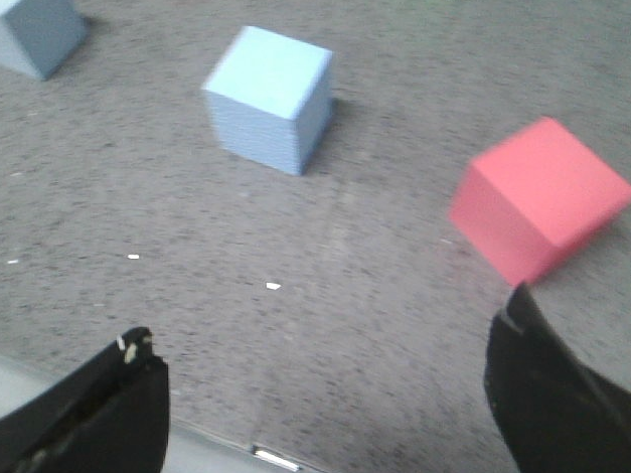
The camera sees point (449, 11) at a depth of 41.5 cm.
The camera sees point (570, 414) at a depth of 8.2 cm.
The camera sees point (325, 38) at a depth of 39.8 cm.
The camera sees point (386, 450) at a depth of 25.9 cm.
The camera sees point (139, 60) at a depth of 38.4 cm.
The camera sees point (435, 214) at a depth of 32.2 cm.
